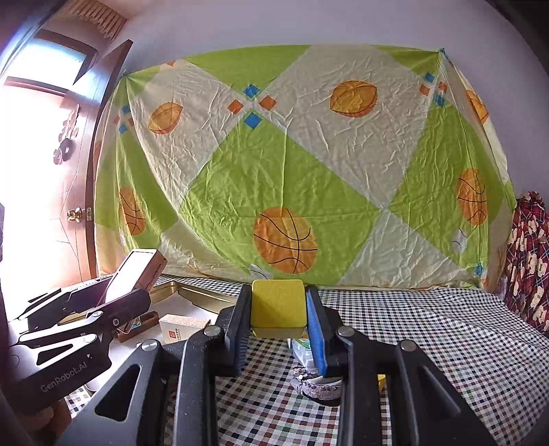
The spot at (403, 254) and the spot at (395, 327) differ in depth, and the closer of them is the spot at (395, 327).
Comparing the tray at (192, 292) and the yellow block at (278, 304), the more distant object is the tray.
The checked tablecloth at (429, 329) has a depth from the camera of 281 millimeters.
As for the spot at (121, 151) and the spot at (109, 336), the farther away is the spot at (121, 151).
The depth of the spot at (262, 94) is 475 millimeters.
Measured in 3D, the distance from the checked tablecloth at (429, 329) to the tray at (192, 292) is 467 millimeters.
The yellow block at (278, 304) and the spot at (121, 151) sit about 797 millimeters from each other.
